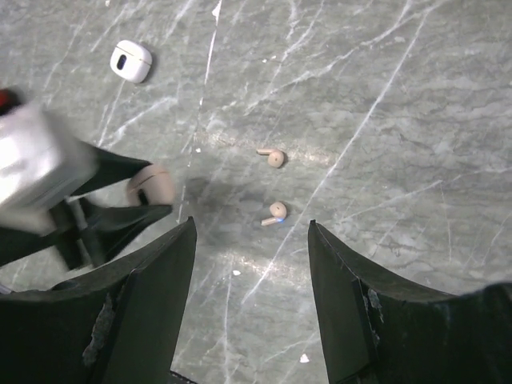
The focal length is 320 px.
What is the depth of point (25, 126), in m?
0.141
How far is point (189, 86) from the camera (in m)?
0.367
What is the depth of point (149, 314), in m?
0.090
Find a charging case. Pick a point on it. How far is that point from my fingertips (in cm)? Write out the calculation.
Where the fingertips would meet: pixel (250, 229), depth ≈ 14.9 cm
Charging case: pixel (130, 60), depth ≈ 37.1 cm
Ahead = object depth − fingertip depth = 37.1 − 14.9 = 22.2 cm
Right of the fingertips ≈ -15.0 cm
Down from the fingertips ≈ -17.3 cm
Distance = √(ahead² + right² + down²) = √(22.2² + (-15.0)² + (-17.3)²) = 31.9 cm
